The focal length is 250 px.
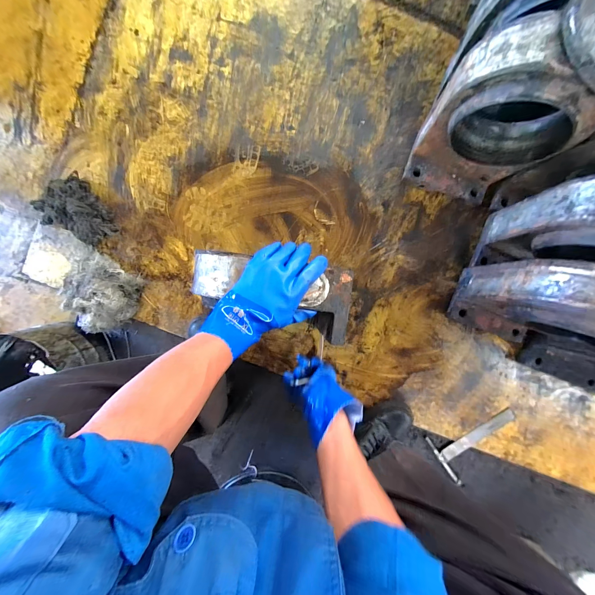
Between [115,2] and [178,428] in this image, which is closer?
[178,428]

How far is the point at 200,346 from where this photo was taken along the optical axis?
30.4cm

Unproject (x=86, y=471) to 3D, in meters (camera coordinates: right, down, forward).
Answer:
(-0.128, 0.105, 0.153)

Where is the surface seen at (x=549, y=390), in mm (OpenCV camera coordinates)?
(685, 252, 689)

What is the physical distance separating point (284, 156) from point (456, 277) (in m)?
0.540

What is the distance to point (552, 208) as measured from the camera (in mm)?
451

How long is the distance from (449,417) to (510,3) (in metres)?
0.848

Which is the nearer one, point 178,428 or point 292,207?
point 178,428

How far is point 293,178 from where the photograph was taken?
65.1cm

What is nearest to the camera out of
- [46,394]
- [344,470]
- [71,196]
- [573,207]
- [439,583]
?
[46,394]

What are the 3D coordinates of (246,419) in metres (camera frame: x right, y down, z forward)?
(-0.141, 0.336, 0.699)

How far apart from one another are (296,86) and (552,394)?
106.2 centimetres

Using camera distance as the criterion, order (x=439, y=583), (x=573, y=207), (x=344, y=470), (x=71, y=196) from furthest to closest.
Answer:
1. (x=71, y=196)
2. (x=573, y=207)
3. (x=344, y=470)
4. (x=439, y=583)

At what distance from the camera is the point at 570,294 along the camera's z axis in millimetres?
393

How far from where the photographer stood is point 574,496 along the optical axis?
719 millimetres

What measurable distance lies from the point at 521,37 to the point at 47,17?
1.026 m

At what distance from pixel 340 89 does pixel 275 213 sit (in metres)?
0.348

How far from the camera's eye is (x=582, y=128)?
402 mm

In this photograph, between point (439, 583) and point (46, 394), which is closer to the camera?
point (46, 394)

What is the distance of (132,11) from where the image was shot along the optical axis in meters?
0.633

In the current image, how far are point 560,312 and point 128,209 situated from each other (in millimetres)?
922

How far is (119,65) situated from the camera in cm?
63.7

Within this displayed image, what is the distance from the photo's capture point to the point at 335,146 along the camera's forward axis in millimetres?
644
